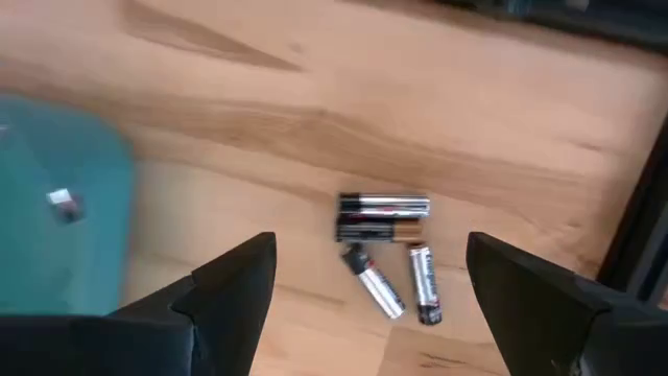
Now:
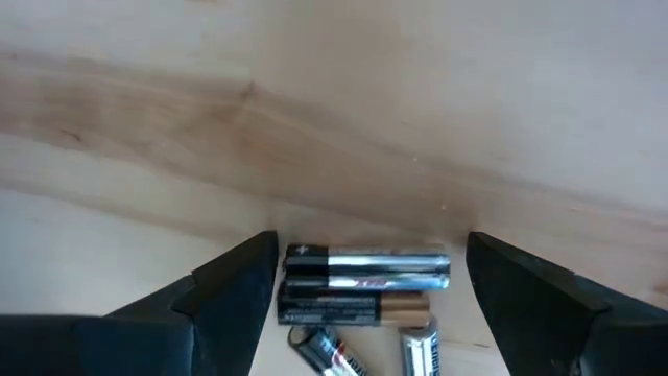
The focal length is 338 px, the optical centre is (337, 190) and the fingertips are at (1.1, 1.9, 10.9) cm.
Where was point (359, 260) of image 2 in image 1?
[378, 199]
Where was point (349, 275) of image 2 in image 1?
[372, 207]
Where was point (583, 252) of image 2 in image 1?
[513, 197]
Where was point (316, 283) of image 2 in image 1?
[354, 212]
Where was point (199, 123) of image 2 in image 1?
[297, 130]
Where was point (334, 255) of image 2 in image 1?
[366, 196]
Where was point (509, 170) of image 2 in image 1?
[462, 149]
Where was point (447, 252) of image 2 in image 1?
[427, 195]
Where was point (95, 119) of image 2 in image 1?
[245, 130]
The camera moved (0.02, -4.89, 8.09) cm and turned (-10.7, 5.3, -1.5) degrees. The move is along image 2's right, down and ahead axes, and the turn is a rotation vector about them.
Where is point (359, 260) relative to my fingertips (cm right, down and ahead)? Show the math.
Match in image 1: (378, 199)
Lens distortion: small
Corrected for the turn = (378, 199) rotated by (10.7, -5.3, 1.5) degrees = (347, 136)
Disparity in y = 136 − 260 = -124 px
Pixels from centre = 136 − 190 = -54 px
Depth = (focal length × move down − pixels from centre × move ahead) ÷ disparity = (338 × (-4.89) − (-54) × 8.09) ÷ (-124) = (-1652.82 − (-436.86)) ÷ (-124) = -1215.96 ÷ (-124) = 9.8 cm
Right of the camera = (x − centre x) × depth ÷ focal length = (359 − 337) × 9.8 ÷ 338 = 0.6 cm
Down from the camera = (y − centre y) × depth ÷ focal length = (260 − 190) × 9.8 ÷ 338 = 2.0 cm
From the fingertips = (right, down, depth) − fingertips = (0.6, 2.0, 9.8) − (1.1, 1.9, 10.9) = (-0.5, 0.1, -1.1) cm
Between the fingers? yes
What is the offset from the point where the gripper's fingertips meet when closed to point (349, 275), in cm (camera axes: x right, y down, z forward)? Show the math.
Match in image 1: (372, 207)
Lens distortion: small
Corrected for the turn = (372, 207) rotated by (10.7, -5.3, 1.5) degrees = (341, 144)
Disparity in y = 144 − 275 = -131 px
Pixels from centre = 144 − 190 = -46 px
Depth = (focal length × move down − pixels from centre × move ahead) ÷ disparity = (338 × (-4.89) − (-46) × 8.09) ÷ (-131) = (-1652.82 − (-372.14)) ÷ (-131) = -1280.68 ÷ (-131) = 9.8 cm
Right of the camera = (x − centre x) × depth ÷ focal length = (349 − 337) × 9.8 ÷ 338 = 0.3 cm
Down from the camera = (y − centre y) × depth ÷ focal length = (275 − 190) × 9.8 ÷ 338 = 2.5 cm
From the fingertips = (right, down, depth) − fingertips = (0.3, 2.5, 9.8) − (1.1, 1.9, 10.9) = (-0.8, 0.6, -1.1) cm
Between the fingers? yes
